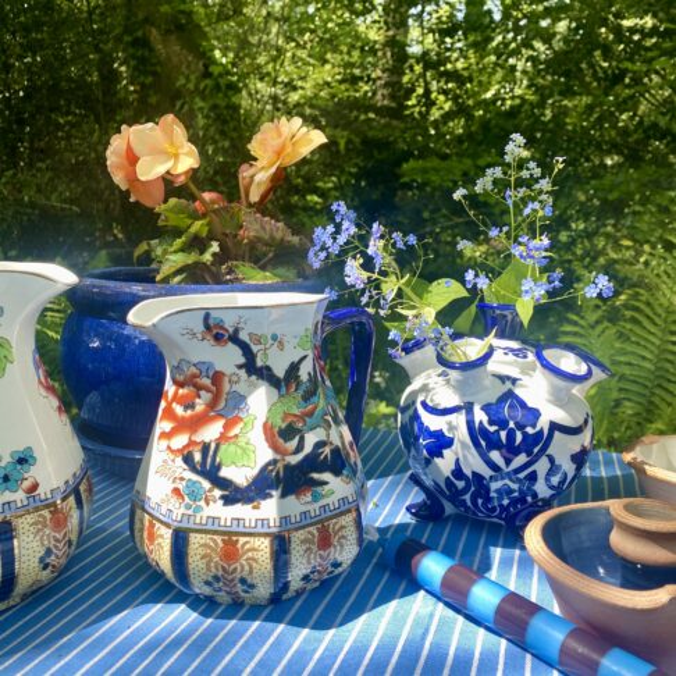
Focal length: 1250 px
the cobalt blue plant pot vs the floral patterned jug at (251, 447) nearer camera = floral patterned jug
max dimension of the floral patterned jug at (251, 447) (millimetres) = 197
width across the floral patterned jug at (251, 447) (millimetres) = 132
